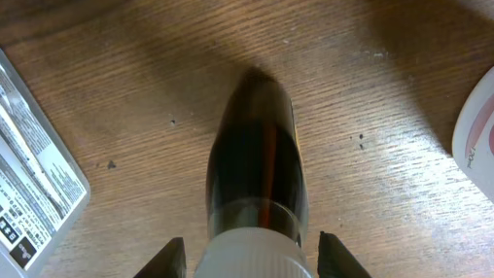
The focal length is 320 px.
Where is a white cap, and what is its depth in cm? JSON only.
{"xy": [252, 273], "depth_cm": 6.7}
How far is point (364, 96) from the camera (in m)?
0.151
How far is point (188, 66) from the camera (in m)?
0.152
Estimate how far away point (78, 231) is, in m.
0.215
